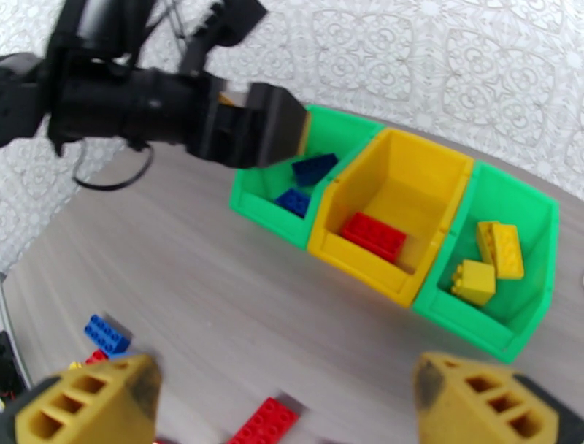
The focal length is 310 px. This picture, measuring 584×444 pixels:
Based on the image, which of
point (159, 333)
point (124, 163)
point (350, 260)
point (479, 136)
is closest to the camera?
point (350, 260)

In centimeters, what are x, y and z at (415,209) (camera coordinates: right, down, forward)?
(15.9, -2.0, 35.9)

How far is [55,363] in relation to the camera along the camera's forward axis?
0.285 meters

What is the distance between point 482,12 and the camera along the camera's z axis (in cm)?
27.1

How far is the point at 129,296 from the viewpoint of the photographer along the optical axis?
343 mm

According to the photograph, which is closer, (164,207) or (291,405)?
(291,405)

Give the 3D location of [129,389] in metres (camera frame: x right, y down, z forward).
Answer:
(-0.046, 0.048, 0.069)

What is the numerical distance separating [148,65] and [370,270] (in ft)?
2.337

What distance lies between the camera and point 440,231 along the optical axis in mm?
243

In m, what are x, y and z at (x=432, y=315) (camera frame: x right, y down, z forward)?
(0.127, 0.080, 0.238)

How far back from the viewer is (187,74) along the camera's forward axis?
200mm

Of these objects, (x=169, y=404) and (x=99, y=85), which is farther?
(x=169, y=404)

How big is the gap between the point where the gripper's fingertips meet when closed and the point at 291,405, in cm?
19.0

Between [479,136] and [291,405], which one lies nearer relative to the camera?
[291,405]

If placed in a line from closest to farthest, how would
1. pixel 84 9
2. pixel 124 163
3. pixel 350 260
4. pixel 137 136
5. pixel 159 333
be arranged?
pixel 84 9, pixel 137 136, pixel 350 260, pixel 159 333, pixel 124 163

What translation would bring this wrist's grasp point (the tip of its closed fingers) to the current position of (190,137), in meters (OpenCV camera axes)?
(-0.075, -0.113, 0.119)

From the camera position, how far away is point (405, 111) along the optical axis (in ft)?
1.609

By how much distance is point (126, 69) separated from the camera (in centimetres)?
16.1

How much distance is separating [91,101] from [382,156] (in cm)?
31.1

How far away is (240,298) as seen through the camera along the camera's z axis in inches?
12.71

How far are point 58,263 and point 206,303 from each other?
314 millimetres

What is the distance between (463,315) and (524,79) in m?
0.365

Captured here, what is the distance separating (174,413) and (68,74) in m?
0.306

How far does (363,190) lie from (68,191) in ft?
2.159

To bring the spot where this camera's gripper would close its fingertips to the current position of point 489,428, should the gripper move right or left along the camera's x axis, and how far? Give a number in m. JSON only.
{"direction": "right", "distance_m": 0.044}

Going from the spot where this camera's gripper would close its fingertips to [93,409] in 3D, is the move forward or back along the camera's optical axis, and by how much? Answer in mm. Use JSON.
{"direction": "back", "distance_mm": 39}

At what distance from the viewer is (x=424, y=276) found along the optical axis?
243mm
